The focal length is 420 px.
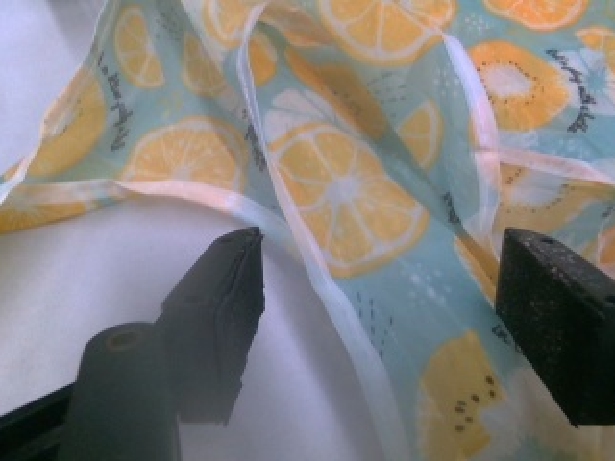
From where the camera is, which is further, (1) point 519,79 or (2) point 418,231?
(1) point 519,79

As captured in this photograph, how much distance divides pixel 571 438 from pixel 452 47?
0.373ft

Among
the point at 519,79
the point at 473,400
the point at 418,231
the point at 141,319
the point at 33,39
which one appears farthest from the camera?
the point at 33,39

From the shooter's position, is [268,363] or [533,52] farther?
[533,52]

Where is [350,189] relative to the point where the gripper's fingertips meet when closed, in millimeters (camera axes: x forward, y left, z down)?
(18, 5, -19)

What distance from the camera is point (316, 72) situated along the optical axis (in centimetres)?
16.1

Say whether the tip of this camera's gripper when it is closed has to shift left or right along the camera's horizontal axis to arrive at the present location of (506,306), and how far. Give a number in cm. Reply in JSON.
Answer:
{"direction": "right", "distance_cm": 2.6}

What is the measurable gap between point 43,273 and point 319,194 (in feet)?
0.344

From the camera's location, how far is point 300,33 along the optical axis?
0.497 ft

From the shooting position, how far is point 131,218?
161 millimetres

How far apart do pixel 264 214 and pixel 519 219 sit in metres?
0.083

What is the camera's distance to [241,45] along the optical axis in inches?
5.77

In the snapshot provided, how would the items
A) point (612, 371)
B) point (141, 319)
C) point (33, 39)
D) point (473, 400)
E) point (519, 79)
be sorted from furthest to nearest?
point (33, 39), point (519, 79), point (141, 319), point (473, 400), point (612, 371)

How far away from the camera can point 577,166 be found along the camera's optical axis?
0.140m

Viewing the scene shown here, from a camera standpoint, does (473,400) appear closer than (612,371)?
No

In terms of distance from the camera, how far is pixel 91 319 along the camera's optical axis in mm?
146

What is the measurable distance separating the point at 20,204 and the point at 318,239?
11.6cm

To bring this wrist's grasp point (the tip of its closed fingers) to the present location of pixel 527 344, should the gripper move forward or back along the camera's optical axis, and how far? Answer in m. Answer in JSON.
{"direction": "back", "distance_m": 0.029}

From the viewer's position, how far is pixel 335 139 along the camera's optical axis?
14.3 cm

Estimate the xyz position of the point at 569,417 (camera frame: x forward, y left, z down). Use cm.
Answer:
(7.1, -4.7, 3.4)

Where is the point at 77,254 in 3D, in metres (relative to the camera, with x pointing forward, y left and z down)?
(0.158, 0.083, 0.009)

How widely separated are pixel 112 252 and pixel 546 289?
141 mm

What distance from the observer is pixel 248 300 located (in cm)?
9.0

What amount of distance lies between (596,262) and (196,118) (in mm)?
150

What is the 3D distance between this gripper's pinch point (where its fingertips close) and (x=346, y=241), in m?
0.011

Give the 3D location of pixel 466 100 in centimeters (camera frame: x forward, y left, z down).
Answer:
(12.6, -5.0, -4.1)

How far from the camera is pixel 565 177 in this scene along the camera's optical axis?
0.133m
